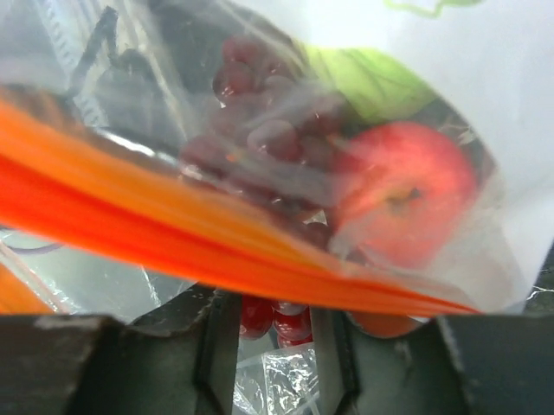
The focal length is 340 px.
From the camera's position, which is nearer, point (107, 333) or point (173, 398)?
point (107, 333)

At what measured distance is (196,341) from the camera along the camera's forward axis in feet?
0.182

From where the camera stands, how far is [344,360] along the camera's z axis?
5.9 centimetres

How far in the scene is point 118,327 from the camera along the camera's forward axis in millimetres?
36

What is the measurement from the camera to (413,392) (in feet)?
0.124

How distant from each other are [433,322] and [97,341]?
0.033m

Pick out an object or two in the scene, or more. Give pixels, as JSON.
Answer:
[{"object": "dark purple grapes", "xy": [260, 130]}]

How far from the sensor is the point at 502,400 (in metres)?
0.029

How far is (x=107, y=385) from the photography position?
0.114ft

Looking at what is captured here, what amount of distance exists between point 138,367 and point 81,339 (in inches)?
0.47

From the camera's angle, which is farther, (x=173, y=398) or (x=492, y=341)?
(x=173, y=398)

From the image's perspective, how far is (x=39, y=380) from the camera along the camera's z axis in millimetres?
30

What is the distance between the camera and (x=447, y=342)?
0.103 ft

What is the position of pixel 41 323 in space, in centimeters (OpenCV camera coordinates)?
(-2.4, 1.1, 3.3)

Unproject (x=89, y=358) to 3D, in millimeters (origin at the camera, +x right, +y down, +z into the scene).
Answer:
(-18, 14, 32)

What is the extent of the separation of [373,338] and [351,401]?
0.032 metres
